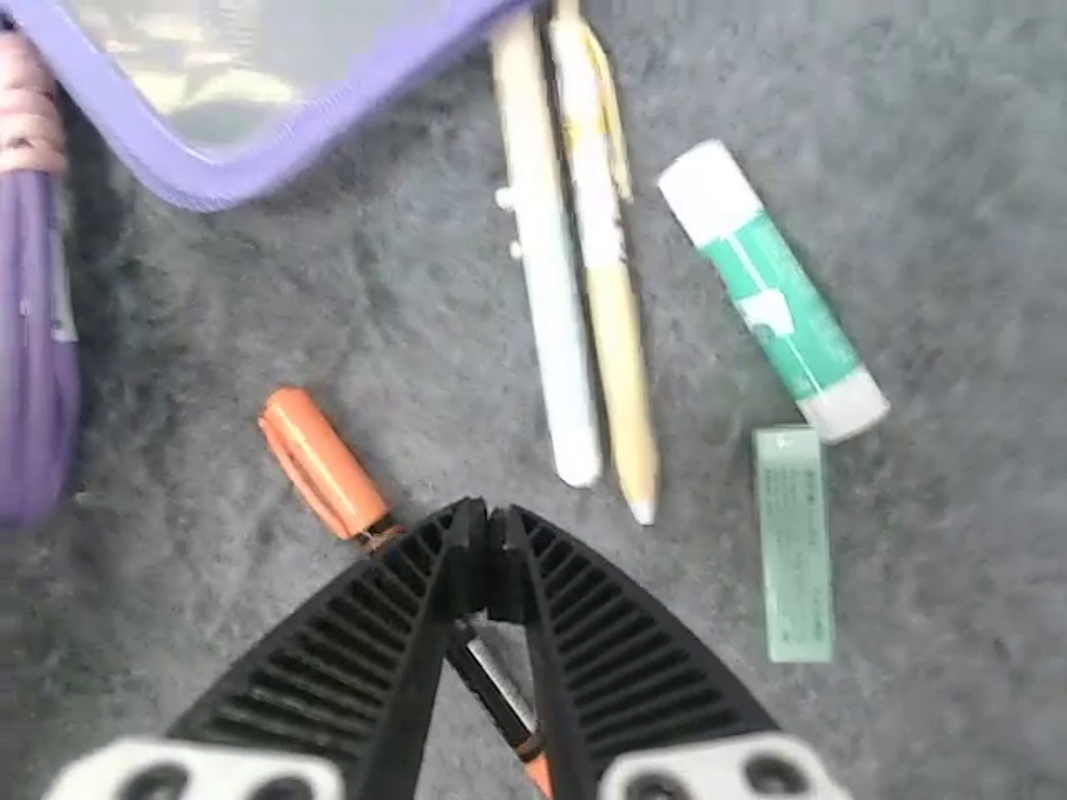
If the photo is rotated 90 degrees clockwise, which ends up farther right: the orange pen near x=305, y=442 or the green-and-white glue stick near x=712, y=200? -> the green-and-white glue stick
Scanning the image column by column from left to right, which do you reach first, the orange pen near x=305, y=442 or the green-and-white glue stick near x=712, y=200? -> the orange pen
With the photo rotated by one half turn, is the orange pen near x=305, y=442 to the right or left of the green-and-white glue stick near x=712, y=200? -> right
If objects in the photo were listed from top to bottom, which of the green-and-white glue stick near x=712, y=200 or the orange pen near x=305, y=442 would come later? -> the orange pen
